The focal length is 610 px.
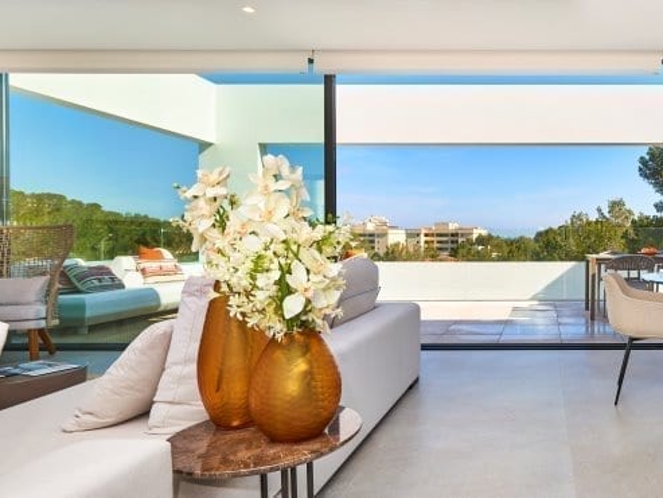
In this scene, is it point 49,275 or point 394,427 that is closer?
point 394,427

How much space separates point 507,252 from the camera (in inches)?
269

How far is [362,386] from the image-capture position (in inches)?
101

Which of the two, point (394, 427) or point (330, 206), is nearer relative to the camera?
point (394, 427)

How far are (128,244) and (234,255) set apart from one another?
14.8 feet

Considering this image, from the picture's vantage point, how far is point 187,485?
5.18 feet

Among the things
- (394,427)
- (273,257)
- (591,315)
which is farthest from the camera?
(591,315)

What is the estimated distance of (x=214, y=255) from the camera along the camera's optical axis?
1334 mm

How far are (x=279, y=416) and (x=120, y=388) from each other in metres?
0.71

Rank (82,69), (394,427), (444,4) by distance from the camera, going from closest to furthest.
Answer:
1. (394,427)
2. (444,4)
3. (82,69)

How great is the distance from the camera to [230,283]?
1267 millimetres

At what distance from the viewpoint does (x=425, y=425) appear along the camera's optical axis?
304 cm

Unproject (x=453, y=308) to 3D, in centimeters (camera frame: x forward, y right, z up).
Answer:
(687, 141, -69)

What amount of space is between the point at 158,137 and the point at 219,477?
4725 mm

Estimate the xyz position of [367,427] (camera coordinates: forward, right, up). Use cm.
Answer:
(272, 17, -80)

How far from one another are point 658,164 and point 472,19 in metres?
4.90

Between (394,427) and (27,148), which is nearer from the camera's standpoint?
(394,427)

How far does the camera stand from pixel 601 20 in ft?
12.5

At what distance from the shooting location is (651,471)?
230 cm

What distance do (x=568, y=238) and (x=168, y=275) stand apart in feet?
14.3

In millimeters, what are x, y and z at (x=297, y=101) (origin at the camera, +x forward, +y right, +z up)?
(5186, -266, 1233)

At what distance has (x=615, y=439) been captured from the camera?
8.82 ft

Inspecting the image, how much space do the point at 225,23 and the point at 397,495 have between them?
3.31m
